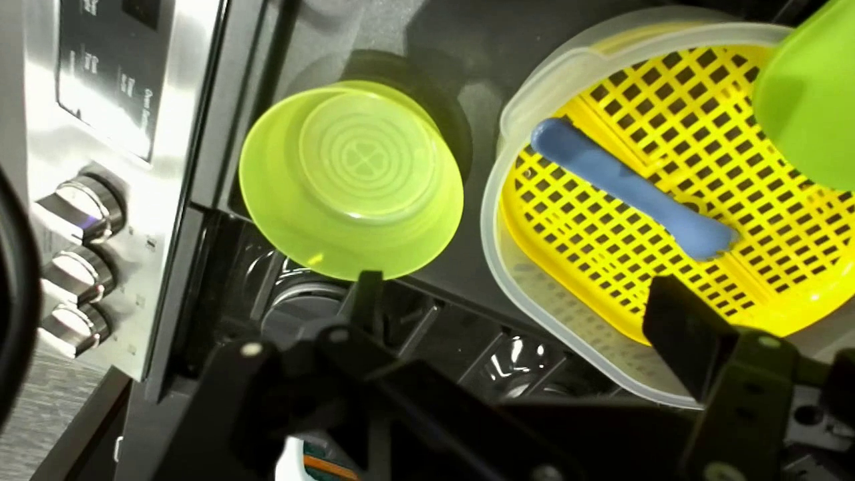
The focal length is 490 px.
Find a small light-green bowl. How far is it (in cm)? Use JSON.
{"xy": [361, 174], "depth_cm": 30.6}
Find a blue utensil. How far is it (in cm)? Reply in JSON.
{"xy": [631, 190], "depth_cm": 23.7}
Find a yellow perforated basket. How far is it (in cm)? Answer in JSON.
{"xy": [695, 87], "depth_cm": 24.0}
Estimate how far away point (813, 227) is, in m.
0.281
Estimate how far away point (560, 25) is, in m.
0.244
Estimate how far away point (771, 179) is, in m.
0.262
